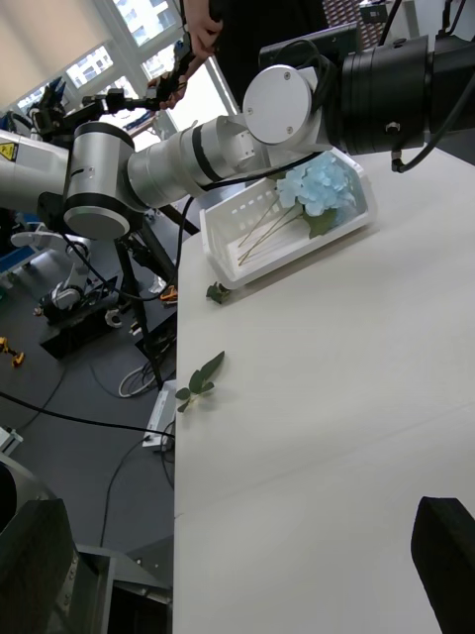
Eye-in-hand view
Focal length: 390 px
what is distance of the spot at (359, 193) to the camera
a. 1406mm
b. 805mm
b

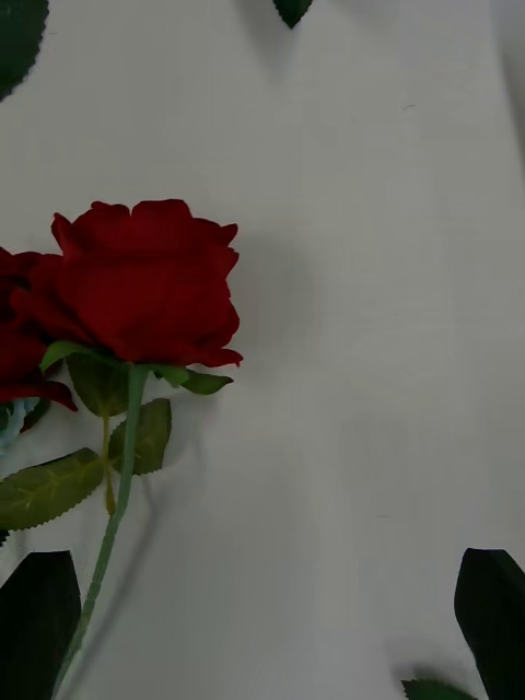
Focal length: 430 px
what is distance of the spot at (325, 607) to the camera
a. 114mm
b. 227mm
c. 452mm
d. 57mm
b

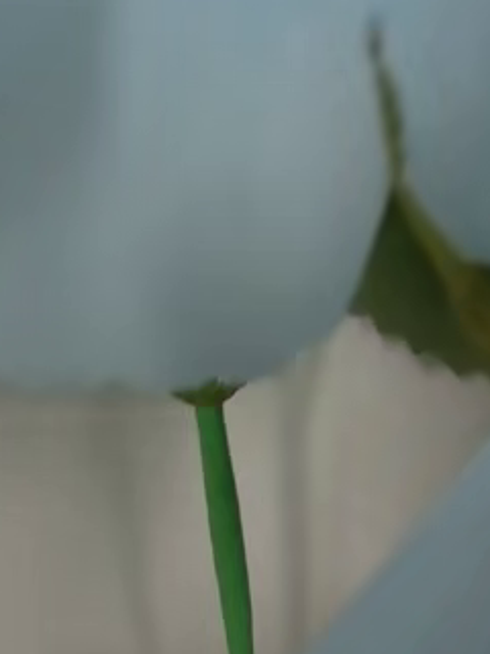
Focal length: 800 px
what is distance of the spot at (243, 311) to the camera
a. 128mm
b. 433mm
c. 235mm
a

